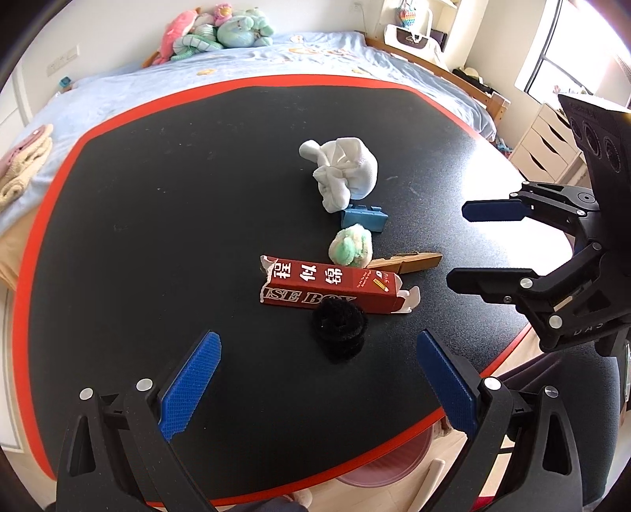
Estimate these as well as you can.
the spot at pixel 385,291 observed depth: 13 centimetres
the spot at pixel 122,342 distance to camera: 11 centimetres
the spot at pixel 460,207 depth estimate: 21 centimetres
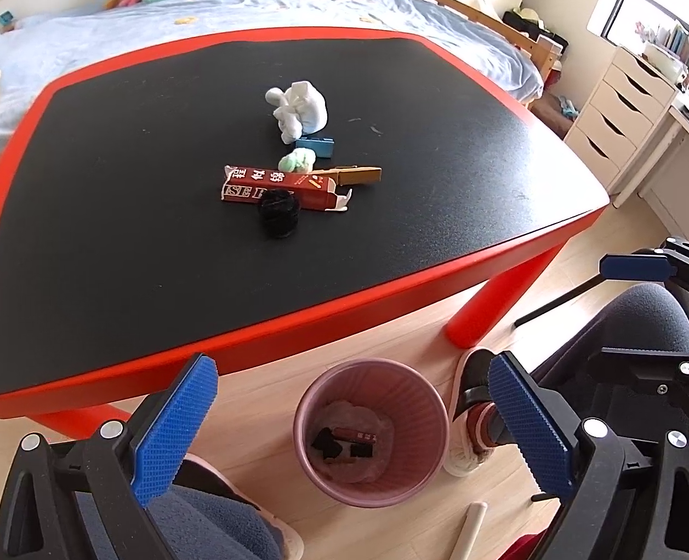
the spot at pixel 391,394 observed depth: 52 centimetres
the spot at pixel 134,358 distance to camera: 16 centimetres
the spot at pixel 592,244 depth estimate: 102 centimetres
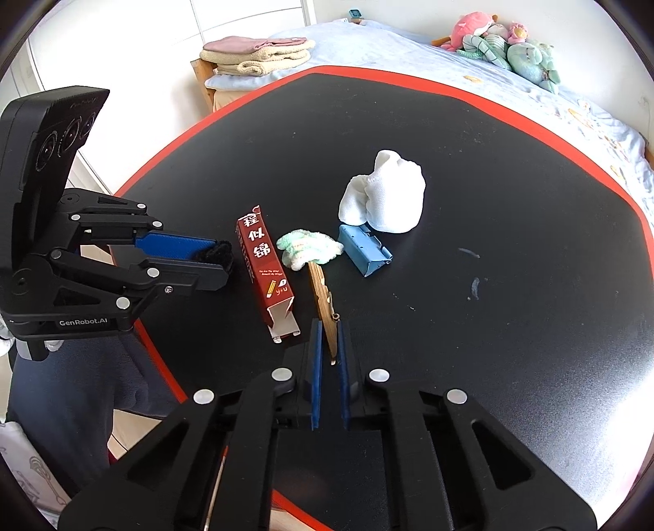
the spot at pixel 215,210 observed depth: 20 centimetres
the spot at pixel 312,205 distance to camera: 18 centimetres
the spot at pixel 328,214 depth estimate: 18 centimetres
